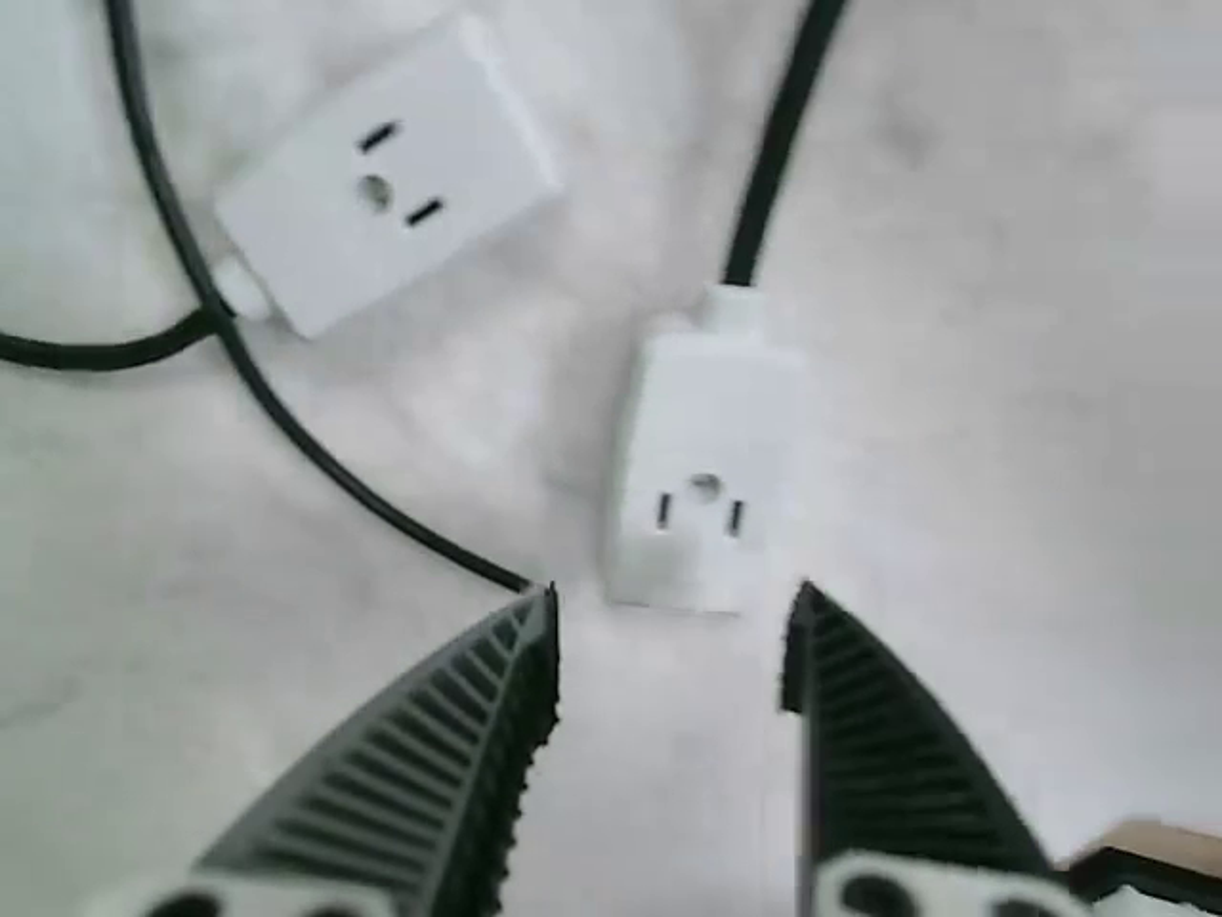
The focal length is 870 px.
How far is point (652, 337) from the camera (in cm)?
13.7
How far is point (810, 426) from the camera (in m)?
0.143
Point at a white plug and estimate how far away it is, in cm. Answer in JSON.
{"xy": [707, 434], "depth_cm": 14.4}
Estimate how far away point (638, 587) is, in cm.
15.6
